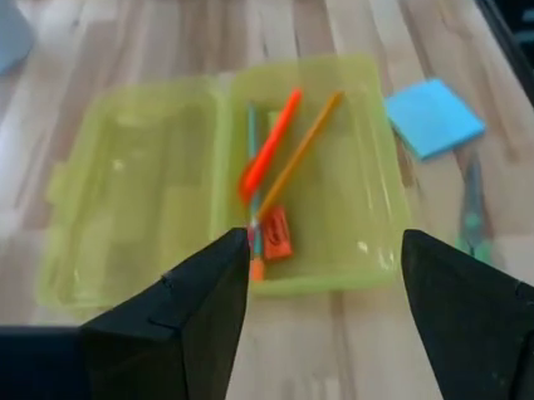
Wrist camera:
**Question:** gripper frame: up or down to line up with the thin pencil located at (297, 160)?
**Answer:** Down

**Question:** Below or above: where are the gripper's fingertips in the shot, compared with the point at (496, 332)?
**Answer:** Above

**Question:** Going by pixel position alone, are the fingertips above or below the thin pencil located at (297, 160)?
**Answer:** Below

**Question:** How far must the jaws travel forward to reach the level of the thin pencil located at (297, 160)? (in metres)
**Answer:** Roughly 0.247m

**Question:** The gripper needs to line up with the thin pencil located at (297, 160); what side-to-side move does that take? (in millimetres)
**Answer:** Left: 11mm

